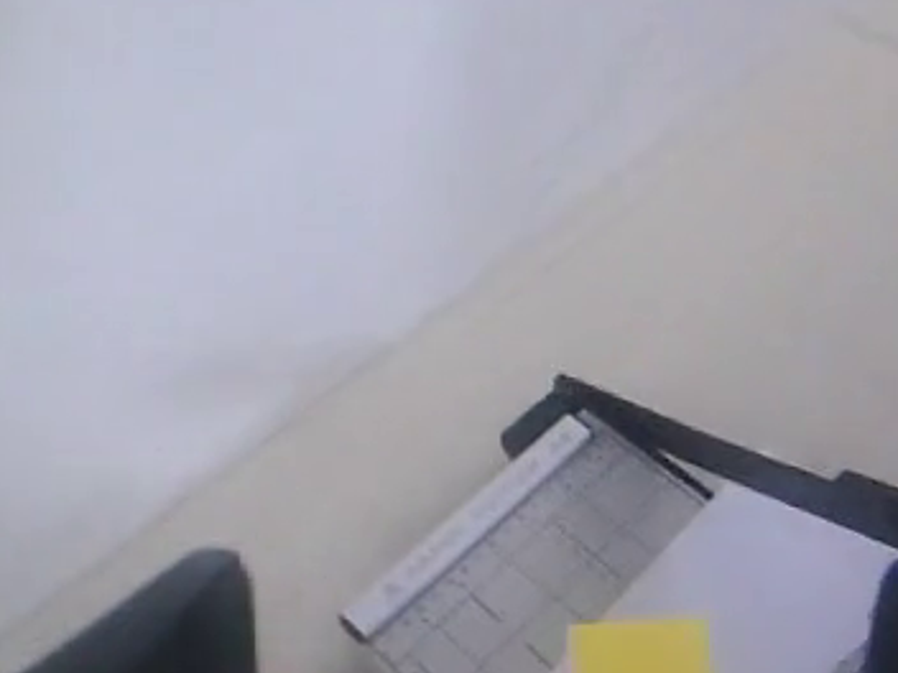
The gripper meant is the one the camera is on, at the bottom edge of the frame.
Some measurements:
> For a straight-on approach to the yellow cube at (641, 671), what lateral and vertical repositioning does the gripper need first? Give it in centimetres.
3.8 centimeters to the right, 23.7 centimeters down
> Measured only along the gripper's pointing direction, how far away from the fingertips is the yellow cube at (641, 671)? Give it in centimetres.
34.0 centimeters
